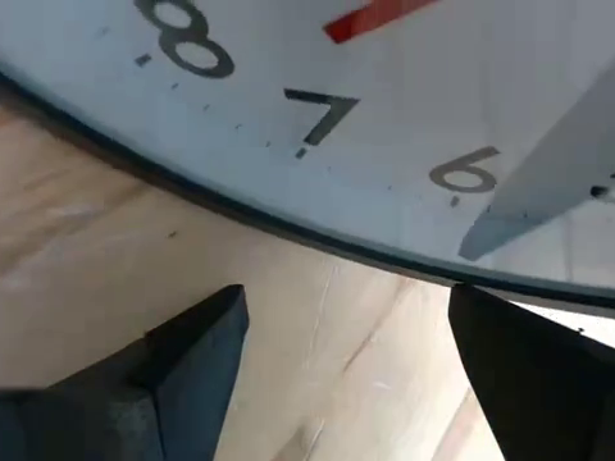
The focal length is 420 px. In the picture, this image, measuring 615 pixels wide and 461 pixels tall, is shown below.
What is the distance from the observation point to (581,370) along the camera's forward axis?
0.203 feet

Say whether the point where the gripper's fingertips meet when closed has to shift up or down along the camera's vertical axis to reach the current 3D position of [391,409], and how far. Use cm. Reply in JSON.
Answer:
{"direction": "down", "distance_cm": 4.5}

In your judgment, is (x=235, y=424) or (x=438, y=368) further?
(x=438, y=368)

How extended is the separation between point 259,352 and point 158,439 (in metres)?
0.061

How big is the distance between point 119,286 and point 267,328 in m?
0.043

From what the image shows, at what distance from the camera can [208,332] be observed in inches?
3.11

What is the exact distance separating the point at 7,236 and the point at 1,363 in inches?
1.07

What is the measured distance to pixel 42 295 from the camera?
0.304 feet

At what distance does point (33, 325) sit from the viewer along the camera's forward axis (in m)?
0.090

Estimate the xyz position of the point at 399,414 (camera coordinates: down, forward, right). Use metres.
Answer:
(0.067, 0.150, 0.034)

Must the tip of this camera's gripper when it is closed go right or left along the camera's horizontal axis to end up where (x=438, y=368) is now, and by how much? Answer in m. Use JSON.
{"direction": "right", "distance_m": 0.043}

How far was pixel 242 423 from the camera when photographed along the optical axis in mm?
115

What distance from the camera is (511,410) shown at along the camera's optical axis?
7.9 cm

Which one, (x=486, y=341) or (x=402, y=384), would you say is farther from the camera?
(x=402, y=384)

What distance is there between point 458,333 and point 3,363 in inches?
4.02

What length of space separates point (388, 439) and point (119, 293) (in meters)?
0.104

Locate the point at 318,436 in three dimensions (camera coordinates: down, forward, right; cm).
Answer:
(6.4, 12.8, 0.3)

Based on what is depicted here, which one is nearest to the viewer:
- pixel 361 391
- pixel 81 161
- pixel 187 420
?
pixel 187 420

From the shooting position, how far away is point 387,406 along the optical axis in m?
0.147

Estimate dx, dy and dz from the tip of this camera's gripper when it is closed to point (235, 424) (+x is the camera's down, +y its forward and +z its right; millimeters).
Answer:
(34, 5, -32)

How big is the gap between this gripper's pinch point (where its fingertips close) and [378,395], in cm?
5.5

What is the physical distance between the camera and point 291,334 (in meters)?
0.128

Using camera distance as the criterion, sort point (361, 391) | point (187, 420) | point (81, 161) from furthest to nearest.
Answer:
point (361, 391)
point (81, 161)
point (187, 420)

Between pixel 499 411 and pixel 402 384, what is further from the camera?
pixel 402 384

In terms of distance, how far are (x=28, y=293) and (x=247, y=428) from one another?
0.216 ft

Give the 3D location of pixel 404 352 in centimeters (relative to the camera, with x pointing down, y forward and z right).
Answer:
(4.7, 15.8, 3.7)

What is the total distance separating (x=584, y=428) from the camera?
2.39 inches
